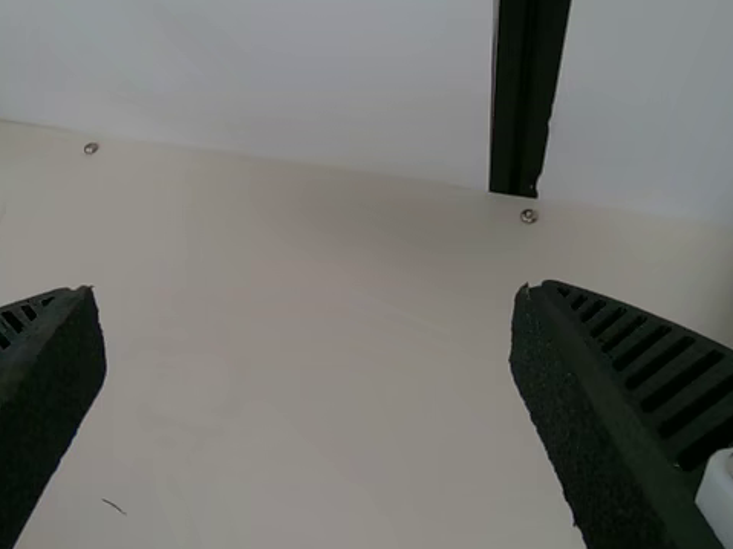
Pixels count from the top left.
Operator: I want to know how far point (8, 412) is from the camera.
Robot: I'd say 7.9 cm.
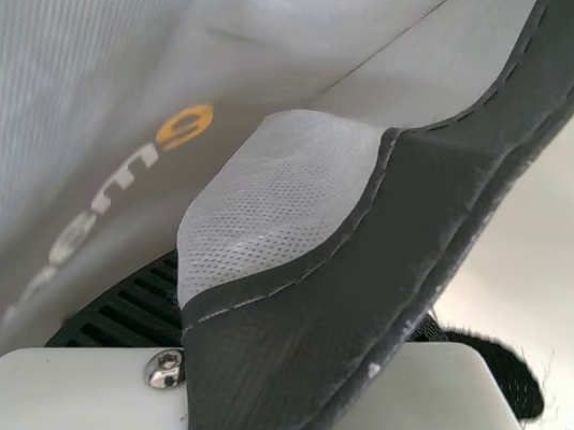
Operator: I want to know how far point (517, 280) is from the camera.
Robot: I'd say 31.0 cm.
